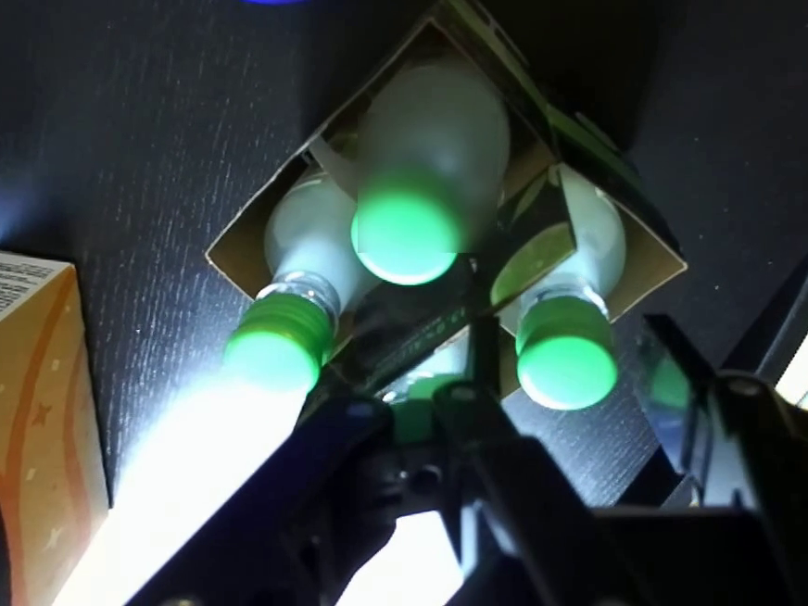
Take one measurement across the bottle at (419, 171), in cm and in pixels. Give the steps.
Real span ≈ 4.0 cm
Opposite edges: (364, 167), (502, 177)
Span in the image = sqrt((502 - 364)^2 + (177 - 167)^2) = 138 px
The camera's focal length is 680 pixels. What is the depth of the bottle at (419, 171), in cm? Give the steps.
Distance from the camera = focal length * real span / span in the image = 680 * 4.0 / 138 = 19.7 cm
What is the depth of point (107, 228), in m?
0.350
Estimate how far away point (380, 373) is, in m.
0.170
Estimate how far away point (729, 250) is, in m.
0.327
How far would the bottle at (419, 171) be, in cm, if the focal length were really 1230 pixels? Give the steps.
Distance from the camera = focal length * real span / span in the image = 1230 * 4.0 / 138 = 35.7 cm
